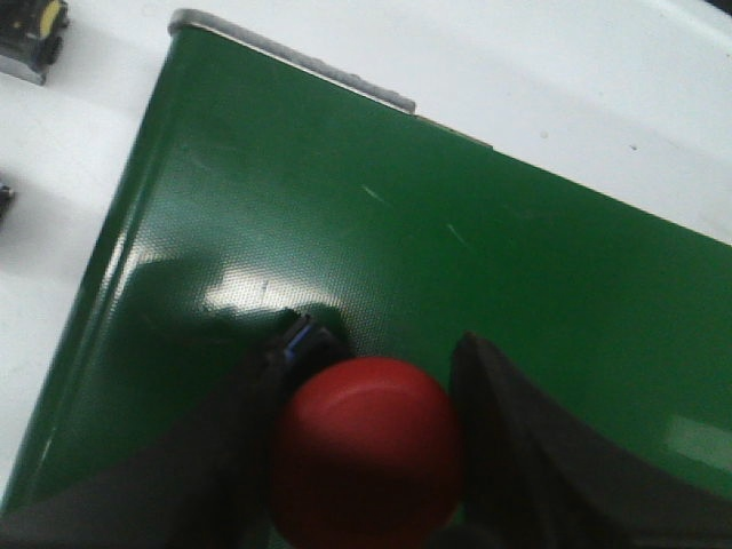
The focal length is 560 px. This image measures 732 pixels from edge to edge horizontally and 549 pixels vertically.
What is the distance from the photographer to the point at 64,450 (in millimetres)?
151

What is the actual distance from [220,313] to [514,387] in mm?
96

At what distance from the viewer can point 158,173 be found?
0.537 feet

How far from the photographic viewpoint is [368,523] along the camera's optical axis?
100 millimetres

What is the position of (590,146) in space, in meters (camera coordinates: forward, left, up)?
(0.295, -0.117, 0.053)

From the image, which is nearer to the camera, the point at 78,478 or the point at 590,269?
the point at 78,478

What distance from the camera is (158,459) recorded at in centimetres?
7.5

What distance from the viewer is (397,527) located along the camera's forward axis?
0.331 feet

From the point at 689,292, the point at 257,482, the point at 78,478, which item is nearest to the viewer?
the point at 257,482

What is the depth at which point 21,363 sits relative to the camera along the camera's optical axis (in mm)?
211

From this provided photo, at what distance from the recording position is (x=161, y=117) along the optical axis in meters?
0.167

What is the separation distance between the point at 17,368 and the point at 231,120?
0.128 metres

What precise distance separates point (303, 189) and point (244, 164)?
1.9cm

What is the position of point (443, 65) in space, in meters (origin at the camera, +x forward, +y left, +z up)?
(0.273, -0.037, 0.089)

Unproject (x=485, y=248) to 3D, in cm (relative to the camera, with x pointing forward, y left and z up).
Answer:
(19.3, -4.1, 0.0)

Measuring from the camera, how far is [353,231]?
180mm

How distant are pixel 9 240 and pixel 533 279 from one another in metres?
0.194

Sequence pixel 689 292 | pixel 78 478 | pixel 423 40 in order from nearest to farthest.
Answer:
pixel 78 478, pixel 689 292, pixel 423 40

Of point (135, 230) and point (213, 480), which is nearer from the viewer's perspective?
point (213, 480)

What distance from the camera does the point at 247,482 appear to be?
89mm

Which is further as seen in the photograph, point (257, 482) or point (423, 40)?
point (423, 40)

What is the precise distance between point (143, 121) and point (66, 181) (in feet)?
0.231

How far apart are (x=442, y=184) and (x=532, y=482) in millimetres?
124
